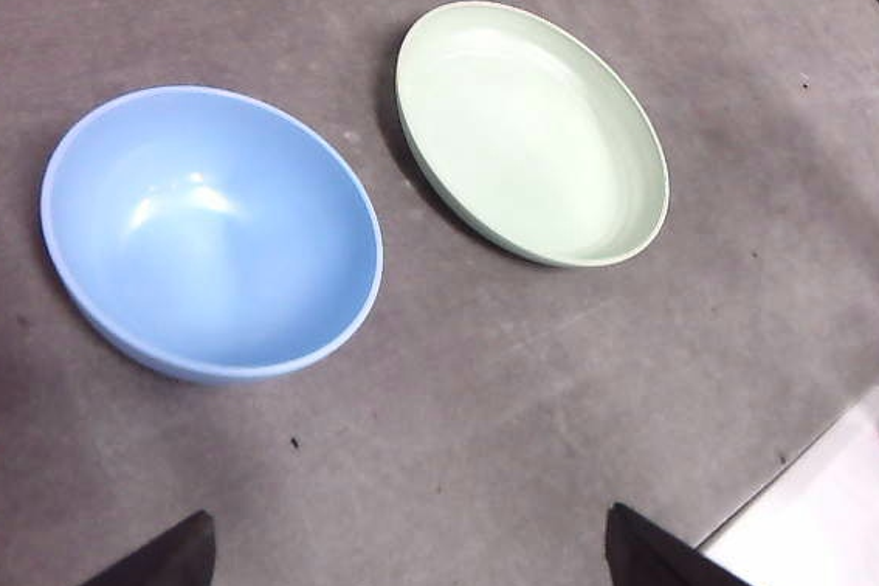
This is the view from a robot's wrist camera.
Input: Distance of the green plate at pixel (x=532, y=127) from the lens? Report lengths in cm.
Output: 47.7 cm.
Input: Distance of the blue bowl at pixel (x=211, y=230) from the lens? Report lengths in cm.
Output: 33.9 cm.
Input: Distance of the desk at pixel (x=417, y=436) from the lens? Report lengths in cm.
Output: 35.2 cm.
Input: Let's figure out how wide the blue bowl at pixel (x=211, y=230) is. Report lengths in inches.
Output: 5.5 in.
